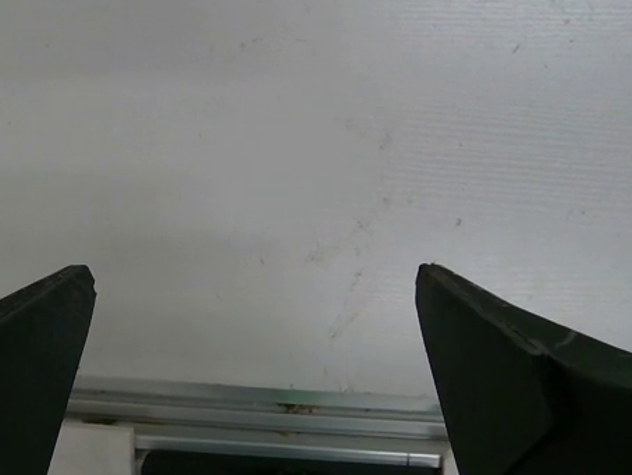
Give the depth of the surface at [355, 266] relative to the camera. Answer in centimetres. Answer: 33.2
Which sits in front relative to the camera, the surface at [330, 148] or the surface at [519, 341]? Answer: surface at [519, 341]
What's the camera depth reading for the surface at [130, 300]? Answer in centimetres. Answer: 33.3
